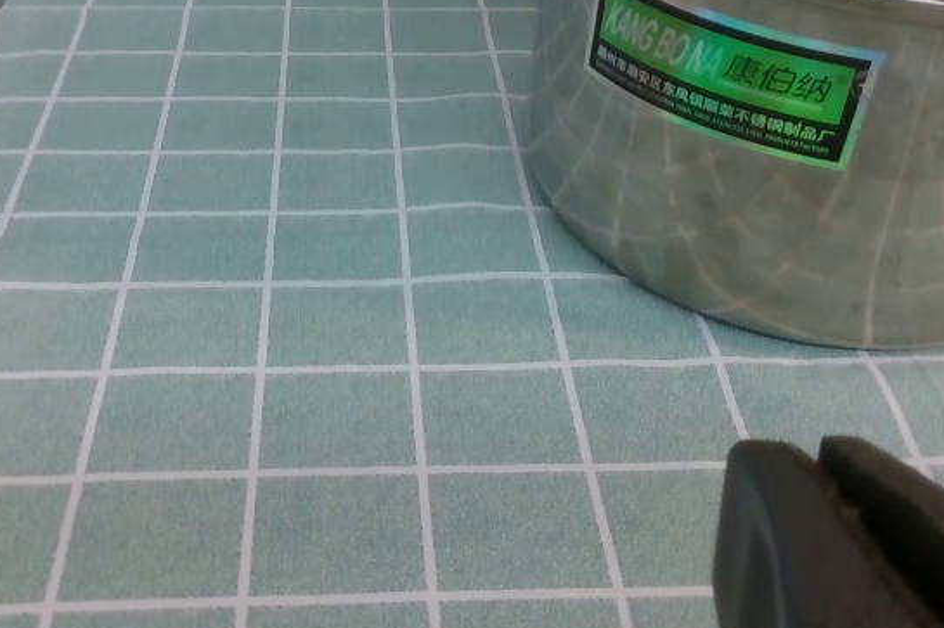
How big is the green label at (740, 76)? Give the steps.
Actual span ≈ 8.4 cm
Opposite edges: (595, 32), (859, 113)
Span in pixels = √((859 - 595)² + (113 - 32)²) = 276 px
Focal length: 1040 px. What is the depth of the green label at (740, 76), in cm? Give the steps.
Distance from the camera = focal length × actual span / span in pixels = 1040 × 8.4 / 276 = 31.7 cm
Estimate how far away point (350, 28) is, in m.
0.532
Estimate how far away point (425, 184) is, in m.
0.427
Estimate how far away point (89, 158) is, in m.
0.431
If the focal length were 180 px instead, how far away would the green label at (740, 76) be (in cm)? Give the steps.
Distance from the camera = focal length × actual span / span in pixels = 180 × 8.4 / 276 = 5.5 cm
